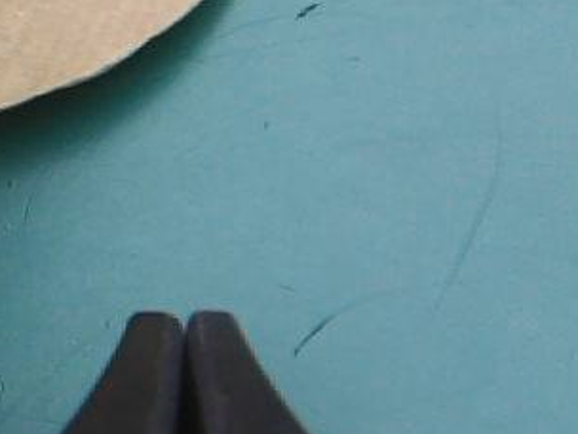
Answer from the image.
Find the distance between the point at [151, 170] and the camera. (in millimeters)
221
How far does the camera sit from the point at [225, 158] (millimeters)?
224
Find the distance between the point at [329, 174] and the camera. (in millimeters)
225
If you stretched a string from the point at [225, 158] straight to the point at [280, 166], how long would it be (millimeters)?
13
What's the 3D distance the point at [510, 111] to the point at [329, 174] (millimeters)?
47
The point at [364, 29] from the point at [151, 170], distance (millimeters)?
64
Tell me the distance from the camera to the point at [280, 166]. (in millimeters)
225
